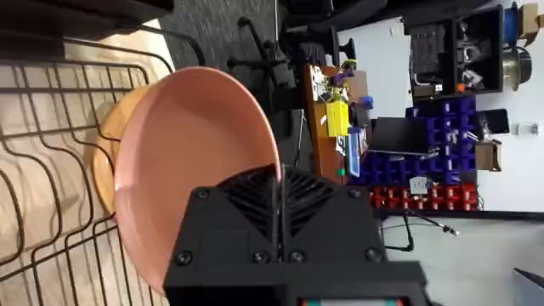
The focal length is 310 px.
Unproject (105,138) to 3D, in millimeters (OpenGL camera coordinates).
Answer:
(-172, 11, -315)

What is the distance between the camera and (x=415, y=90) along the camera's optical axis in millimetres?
3671

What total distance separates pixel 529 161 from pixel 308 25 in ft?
10.28

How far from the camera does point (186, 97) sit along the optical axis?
8.72 inches

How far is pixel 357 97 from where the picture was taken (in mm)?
2400

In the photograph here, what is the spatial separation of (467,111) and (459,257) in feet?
6.10

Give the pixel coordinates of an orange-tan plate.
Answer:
(111, 153)

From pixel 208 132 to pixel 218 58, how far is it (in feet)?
7.20

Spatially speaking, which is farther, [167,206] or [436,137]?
[436,137]

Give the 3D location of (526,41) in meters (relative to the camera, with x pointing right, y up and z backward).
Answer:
(2.611, 1.121, -3.236)

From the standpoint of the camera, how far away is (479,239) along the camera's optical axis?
7.479 ft

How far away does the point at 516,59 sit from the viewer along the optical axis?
328.3cm

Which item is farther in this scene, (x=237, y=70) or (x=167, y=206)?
(x=237, y=70)

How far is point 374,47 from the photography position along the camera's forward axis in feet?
11.94

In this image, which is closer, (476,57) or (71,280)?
(71,280)

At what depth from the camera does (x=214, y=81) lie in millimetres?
209

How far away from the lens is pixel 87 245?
31.7 cm

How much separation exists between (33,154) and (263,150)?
22.2 cm

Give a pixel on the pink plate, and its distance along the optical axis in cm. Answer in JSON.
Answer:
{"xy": [195, 161], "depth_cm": 22.7}
